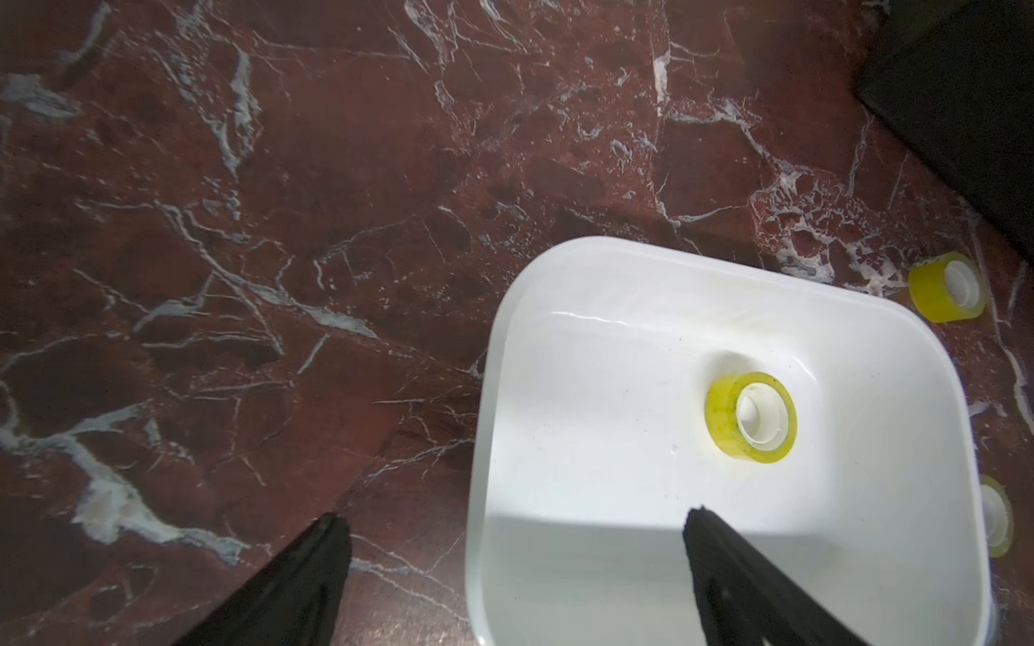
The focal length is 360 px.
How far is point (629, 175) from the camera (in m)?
0.24
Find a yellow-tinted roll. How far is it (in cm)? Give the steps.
Pixel: (748, 407)
Edges: (705, 417), (796, 417)
Span in the image = 796 - 705 = 91 px
True span ≈ 5.5 cm
Distance from the camera = focal length × true span / span in the image = 360 × 5.5 / 91 = 21.8 cm
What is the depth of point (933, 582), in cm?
17.1
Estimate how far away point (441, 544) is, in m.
0.18
